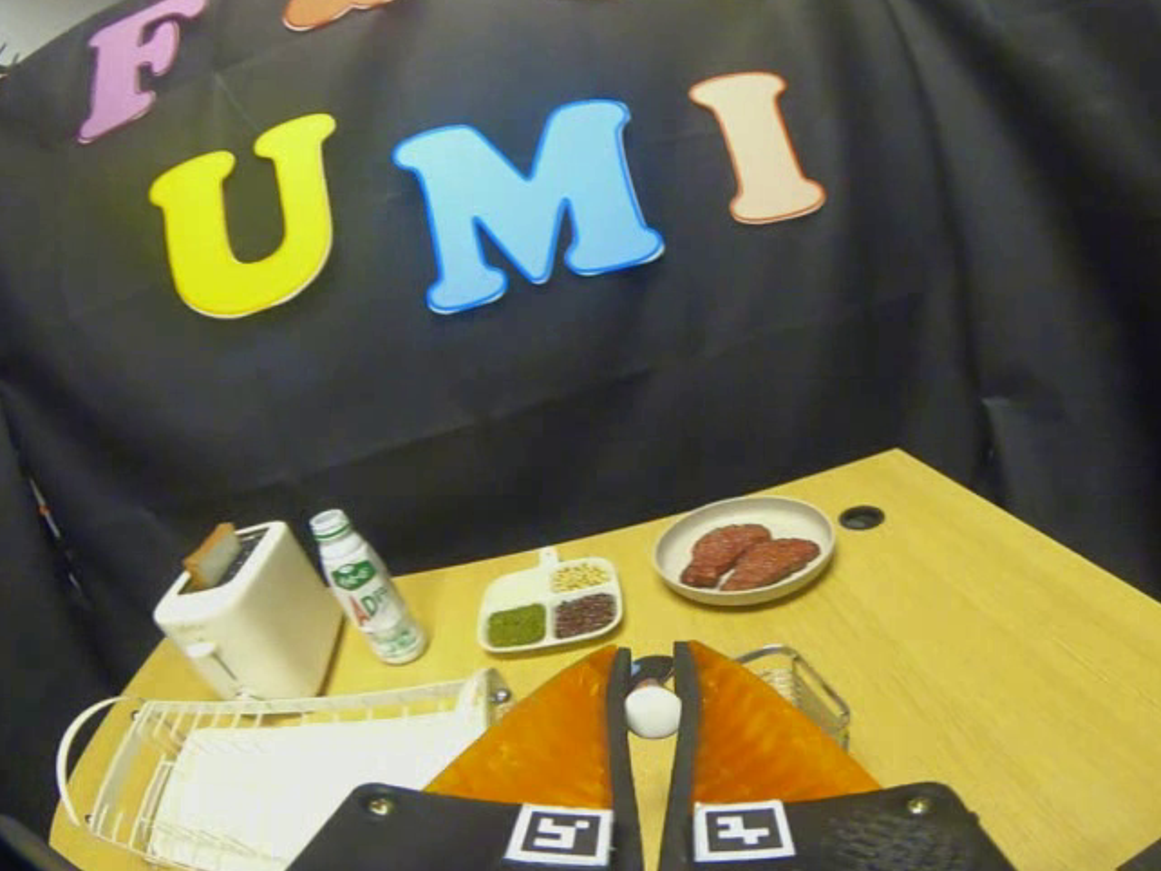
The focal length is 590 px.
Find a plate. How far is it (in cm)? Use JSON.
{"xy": [796, 523], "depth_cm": 65.6}
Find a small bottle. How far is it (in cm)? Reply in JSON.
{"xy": [369, 599], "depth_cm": 49.2}
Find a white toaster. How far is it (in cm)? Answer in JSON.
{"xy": [250, 626], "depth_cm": 40.9}
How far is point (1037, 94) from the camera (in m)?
0.636
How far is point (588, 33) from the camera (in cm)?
74.2
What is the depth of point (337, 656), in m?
0.543
